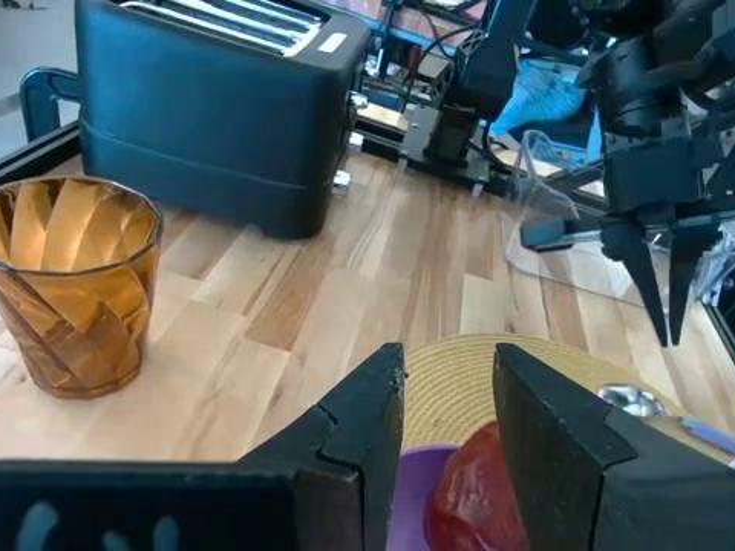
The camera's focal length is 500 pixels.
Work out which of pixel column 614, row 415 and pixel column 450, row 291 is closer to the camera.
pixel column 614, row 415

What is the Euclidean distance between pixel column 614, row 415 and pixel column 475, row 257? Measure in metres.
0.501 m

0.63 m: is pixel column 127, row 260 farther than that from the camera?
nope

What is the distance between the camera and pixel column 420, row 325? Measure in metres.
0.451 m

